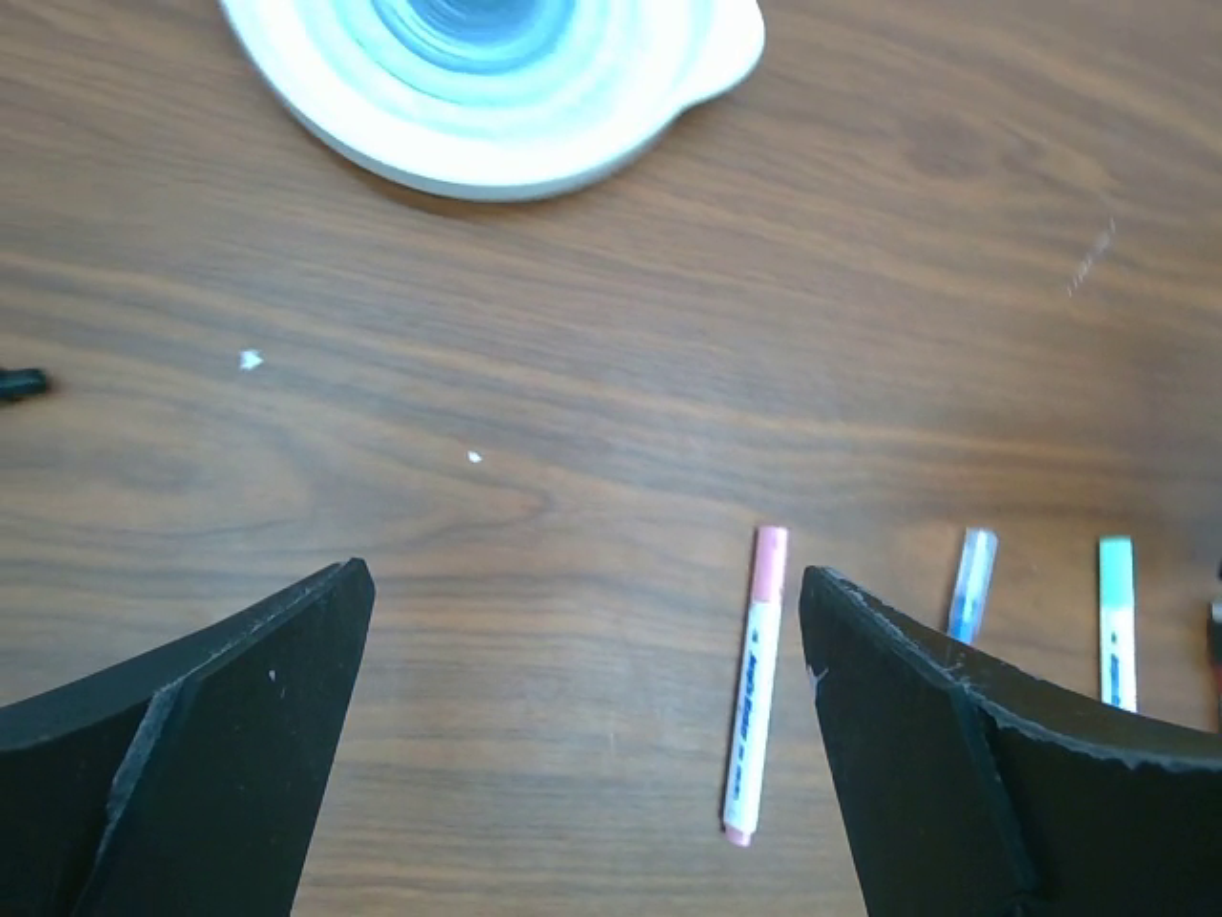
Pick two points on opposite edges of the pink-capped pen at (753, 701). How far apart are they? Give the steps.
Actual span ≈ 12.4 cm
Edges: (737, 845), (773, 528)
Apparent span = √((773 − 737)² + (845 − 528)²) = 319 px
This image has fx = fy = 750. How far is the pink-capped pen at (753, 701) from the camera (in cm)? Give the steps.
Distance = focal length × actual span / apparent span = 750 × 12.4 / 319 = 29.2 cm
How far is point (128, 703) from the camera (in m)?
0.08
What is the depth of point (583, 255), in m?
0.30
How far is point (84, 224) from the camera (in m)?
0.26
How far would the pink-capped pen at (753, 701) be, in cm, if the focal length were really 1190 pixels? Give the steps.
Distance = focal length × actual span / apparent span = 1190 × 12.4 / 319 = 46.3 cm
